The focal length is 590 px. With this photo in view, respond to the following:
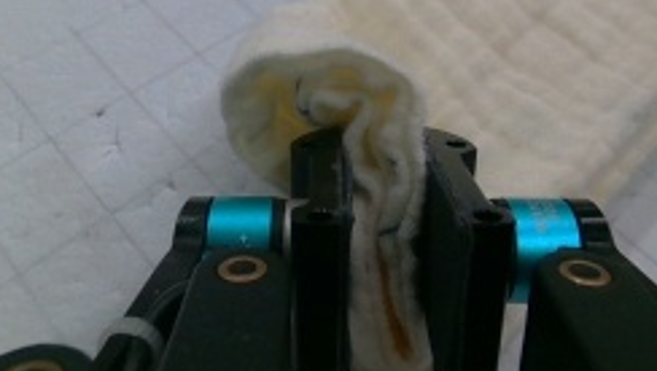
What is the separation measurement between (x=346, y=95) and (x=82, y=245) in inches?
2.41

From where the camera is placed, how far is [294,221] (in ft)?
0.254

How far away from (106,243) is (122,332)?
0.053 metres

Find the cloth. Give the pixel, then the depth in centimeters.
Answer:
(623, 1), 17.0 centimeters

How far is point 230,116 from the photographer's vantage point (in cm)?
10.7

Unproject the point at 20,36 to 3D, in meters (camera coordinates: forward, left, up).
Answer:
(0.141, 0.076, 0.037)

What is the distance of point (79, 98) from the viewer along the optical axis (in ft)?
0.438

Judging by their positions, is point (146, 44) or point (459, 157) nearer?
point (459, 157)

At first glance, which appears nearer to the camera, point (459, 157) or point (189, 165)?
point (459, 157)

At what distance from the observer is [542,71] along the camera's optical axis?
0.485 feet

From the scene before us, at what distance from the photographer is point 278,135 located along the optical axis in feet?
0.355

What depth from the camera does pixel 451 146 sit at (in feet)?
0.321

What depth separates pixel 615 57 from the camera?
0.505 ft

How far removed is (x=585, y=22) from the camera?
0.535 feet

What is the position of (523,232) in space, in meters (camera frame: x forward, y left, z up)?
(0.081, -0.027, -0.006)

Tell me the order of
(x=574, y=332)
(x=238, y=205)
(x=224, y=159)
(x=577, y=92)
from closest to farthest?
1. (x=574, y=332)
2. (x=238, y=205)
3. (x=224, y=159)
4. (x=577, y=92)

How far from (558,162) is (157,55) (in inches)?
3.80

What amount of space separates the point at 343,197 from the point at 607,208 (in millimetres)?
72
